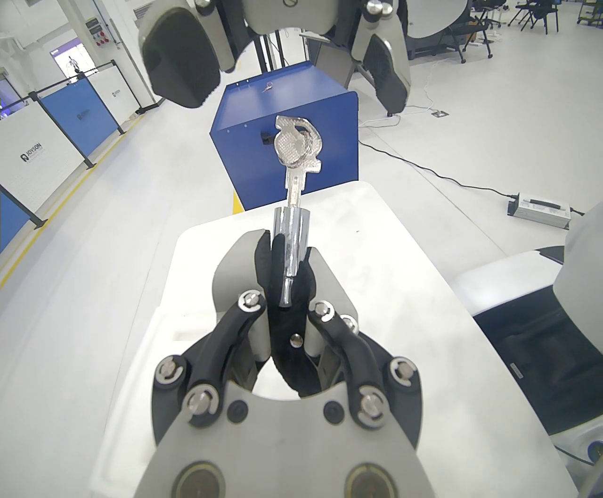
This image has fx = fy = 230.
### Tell me how far into the scene the chrome lock cylinder seen at (292, 235) sits, measured from the camera.
A: 0.4 ft B: 0.3 ft
A

### What depth does the camera see the blue cabinet seen at (335, 138) at?
A: 4.4 ft B: 2.1 ft C: 1.0 ft D: 9.3 ft
B

### Is the distance from the camera to the spot at pixel (419, 88) smaller than the distance from the camera to the spot at pixel (186, 214)?
A: Yes B: No
B

### Next, the distance between the chrome lock cylinder seen at (292, 235) and the blue cabinet seen at (335, 138).
A: 0.9 ft B: 1.4 ft C: 2.1 ft
C

### Which of the two, the spot at pixel (333, 300) or the spot at pixel (501, 120), is further from the camera?
A: the spot at pixel (501, 120) B: the spot at pixel (333, 300)
A

### So which is further, the spot at pixel (485, 132) or the spot at pixel (390, 123)?
A: the spot at pixel (390, 123) B: the spot at pixel (485, 132)
A

### The spot at pixel (311, 336) is how far from the spot at pixel (485, 132)?
A: 8.3 ft B: 13.9 ft
A

